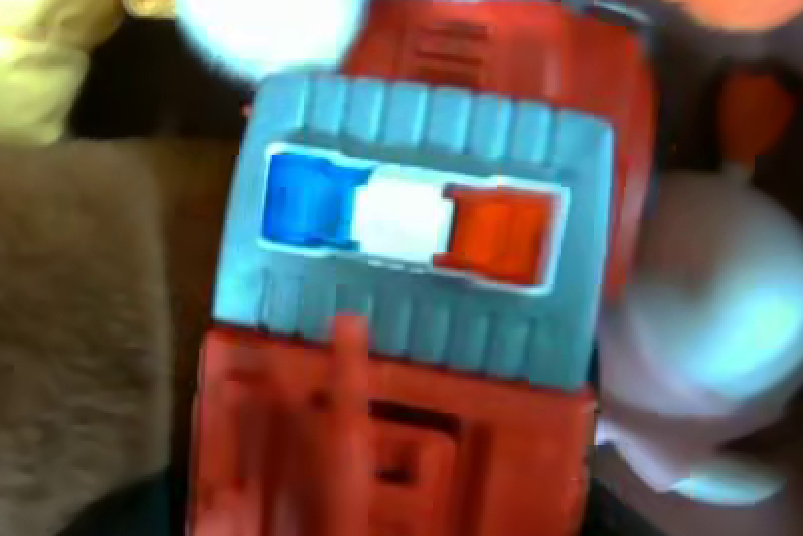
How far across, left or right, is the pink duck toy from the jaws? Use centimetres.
5.9 to the right
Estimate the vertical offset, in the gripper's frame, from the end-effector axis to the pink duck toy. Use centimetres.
1.4 up
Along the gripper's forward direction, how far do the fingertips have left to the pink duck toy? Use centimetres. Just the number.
2.2
